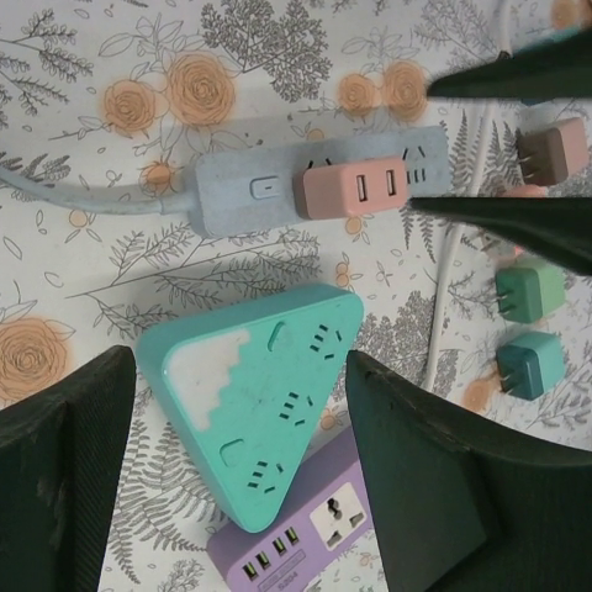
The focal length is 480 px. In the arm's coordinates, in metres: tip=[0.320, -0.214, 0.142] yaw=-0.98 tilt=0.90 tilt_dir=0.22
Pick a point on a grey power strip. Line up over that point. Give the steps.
Grey power strip: pixel (243, 190)
Where the gripper would land: (155, 325)
Error right in the picture ≈ 0.048 m
Error up in the picture ≈ 0.069 m
Picture right, in the arm's axes = (cos(yaw), sin(yaw)) = (cos(-0.98), sin(-0.98)) = (0.557, -0.830)
Picture up, in the arm's axes = (-sin(yaw), cos(yaw)) = (0.830, 0.557)
Move = error right × picture right + error up × picture up = 0.048 × (0.557, -0.830) + 0.069 × (0.830, 0.557) = (0.084, -0.001) m
Target = tip + move = (0.320, -0.214) + (0.084, -0.001) = (0.404, -0.215) m
Length of the move = √(0.084² + (-0.001)²) = 0.084 m
Lined up already (within 0.02 m)? 0.084 ≥ 0.02, so no
